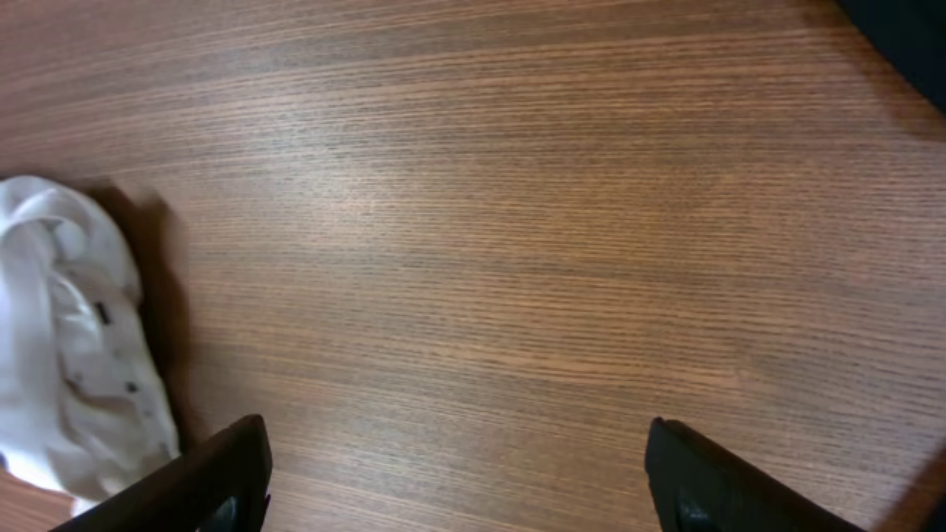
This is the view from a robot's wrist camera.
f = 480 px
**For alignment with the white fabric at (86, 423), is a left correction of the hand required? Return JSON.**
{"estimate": true}

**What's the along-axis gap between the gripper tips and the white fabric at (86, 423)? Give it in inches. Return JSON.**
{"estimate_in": 5.1}

